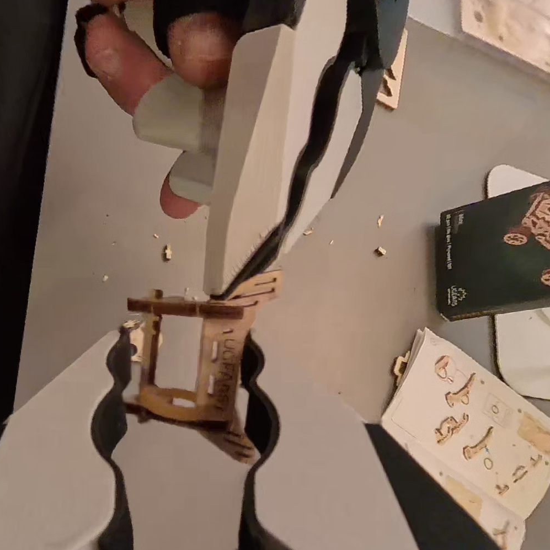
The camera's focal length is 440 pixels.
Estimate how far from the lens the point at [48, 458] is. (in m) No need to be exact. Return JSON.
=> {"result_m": 0.07}
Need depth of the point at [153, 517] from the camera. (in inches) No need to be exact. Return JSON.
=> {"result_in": 9}
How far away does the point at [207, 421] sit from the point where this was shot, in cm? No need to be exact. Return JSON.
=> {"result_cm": 12}
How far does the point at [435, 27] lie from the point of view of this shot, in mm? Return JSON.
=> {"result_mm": 540}
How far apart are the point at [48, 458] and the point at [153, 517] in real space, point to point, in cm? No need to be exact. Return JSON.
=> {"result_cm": 21}
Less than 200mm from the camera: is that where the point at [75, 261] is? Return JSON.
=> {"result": false}
